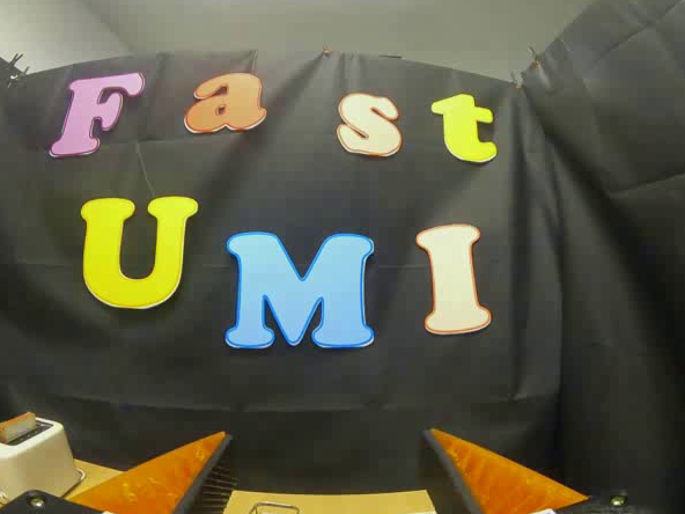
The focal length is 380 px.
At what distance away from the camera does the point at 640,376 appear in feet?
1.882

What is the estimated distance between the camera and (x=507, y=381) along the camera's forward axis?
81.4 cm

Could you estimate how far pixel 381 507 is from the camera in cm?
57.5

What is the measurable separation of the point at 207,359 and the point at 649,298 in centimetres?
98.6

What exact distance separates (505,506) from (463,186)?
3.143 feet

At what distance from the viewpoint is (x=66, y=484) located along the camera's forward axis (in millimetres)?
460

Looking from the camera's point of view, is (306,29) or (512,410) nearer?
(512,410)

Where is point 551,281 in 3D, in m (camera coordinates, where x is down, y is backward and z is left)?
(0.061, -0.856, -0.528)

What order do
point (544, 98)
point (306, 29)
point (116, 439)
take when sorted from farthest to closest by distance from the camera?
point (306, 29)
point (544, 98)
point (116, 439)

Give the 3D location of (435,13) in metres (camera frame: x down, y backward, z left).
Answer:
(-1.233, -1.290, -0.409)

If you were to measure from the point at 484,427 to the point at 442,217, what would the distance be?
60.6 cm

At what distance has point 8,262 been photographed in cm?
77.3

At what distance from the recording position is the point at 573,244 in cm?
82.9

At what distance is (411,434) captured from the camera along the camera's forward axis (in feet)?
2.602

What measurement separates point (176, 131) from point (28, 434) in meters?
0.915

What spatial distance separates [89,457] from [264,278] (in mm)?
728

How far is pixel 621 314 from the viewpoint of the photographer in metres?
0.662

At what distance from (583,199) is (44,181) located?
1.484 metres

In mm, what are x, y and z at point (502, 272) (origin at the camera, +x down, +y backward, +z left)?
(38, -884, -398)

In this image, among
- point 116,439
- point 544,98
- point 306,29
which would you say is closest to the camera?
point 116,439

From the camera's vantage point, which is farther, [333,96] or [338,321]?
[333,96]

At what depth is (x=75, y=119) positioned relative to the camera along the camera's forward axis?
901 mm

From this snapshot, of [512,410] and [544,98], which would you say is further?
[544,98]
